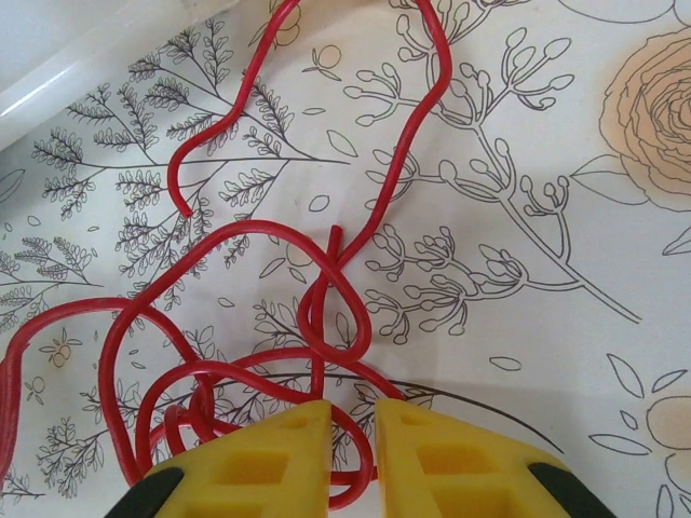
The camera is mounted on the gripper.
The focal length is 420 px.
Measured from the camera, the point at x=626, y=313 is 90 mm away.
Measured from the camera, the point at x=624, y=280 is 91 mm away.
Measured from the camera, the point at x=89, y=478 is 134 mm away.
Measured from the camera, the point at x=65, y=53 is 102 mm away.
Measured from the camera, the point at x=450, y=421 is 78 mm away.
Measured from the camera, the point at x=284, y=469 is 71 mm away.
